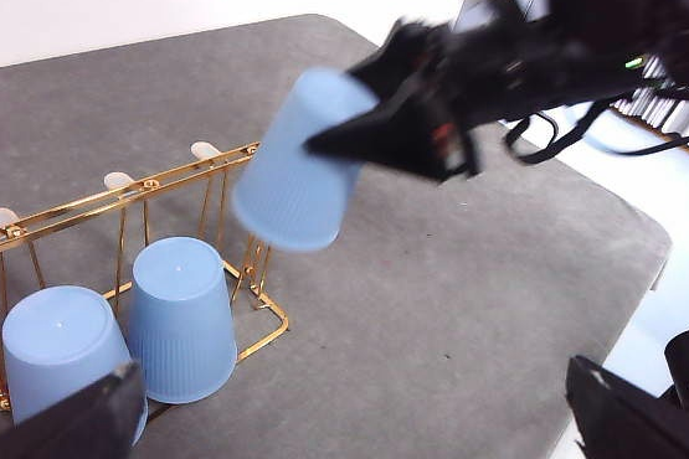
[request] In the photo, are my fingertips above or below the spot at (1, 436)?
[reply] above
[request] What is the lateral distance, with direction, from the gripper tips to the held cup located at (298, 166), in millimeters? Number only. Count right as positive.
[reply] -37
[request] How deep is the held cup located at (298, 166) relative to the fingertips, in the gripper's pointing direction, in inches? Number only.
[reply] 9.1
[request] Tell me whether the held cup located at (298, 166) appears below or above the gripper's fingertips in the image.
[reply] above
